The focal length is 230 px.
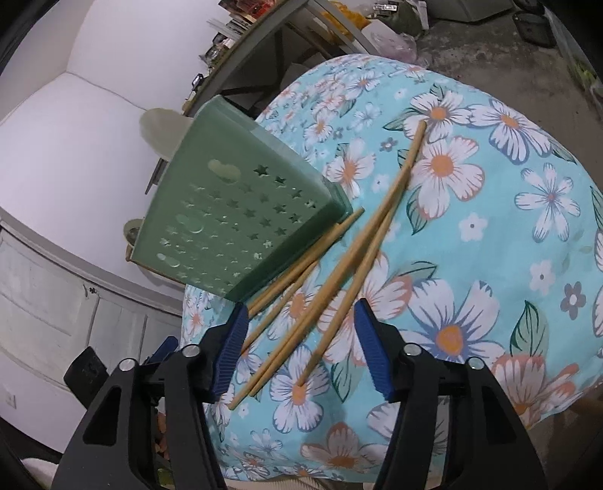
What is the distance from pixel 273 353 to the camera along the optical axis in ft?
0.599

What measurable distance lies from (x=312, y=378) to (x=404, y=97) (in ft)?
0.877

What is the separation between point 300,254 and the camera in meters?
0.216

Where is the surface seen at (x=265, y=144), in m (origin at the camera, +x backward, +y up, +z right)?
(-0.147, 0.071, -0.023)

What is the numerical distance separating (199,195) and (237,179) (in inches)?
1.30

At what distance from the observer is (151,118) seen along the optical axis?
0.117 metres

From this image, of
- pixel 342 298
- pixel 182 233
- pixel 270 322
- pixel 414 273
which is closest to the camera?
pixel 414 273

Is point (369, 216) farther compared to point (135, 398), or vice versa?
point (369, 216)

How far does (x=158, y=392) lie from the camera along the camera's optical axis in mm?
62

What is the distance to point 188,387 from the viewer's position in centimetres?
5.7

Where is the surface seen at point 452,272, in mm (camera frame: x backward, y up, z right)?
(-107, -13, 85)

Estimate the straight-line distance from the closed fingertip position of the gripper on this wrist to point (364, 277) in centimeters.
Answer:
5.3

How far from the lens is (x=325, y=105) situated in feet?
0.959

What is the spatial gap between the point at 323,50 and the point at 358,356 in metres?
1.550

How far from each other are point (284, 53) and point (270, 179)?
1.699 m

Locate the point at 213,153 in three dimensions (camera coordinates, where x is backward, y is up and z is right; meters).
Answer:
(-0.139, 0.064, -0.058)

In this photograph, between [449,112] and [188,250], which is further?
[188,250]

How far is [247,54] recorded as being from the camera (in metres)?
0.565

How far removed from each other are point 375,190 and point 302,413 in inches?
7.18

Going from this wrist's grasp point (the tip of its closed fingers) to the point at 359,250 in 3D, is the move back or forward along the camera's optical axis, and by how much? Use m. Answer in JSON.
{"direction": "forward", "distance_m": 0.034}

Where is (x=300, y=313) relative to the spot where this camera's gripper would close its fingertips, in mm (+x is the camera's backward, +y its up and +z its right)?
(-55, -16, 1)

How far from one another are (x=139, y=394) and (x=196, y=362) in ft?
0.088

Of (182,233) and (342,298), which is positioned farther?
(182,233)

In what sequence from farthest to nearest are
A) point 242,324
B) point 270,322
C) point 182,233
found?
point 270,322, point 182,233, point 242,324

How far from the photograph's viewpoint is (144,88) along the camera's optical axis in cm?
147.7

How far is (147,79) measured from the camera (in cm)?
140.8

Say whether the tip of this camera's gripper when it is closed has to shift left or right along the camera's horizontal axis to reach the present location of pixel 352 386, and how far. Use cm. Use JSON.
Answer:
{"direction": "right", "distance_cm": 3.3}
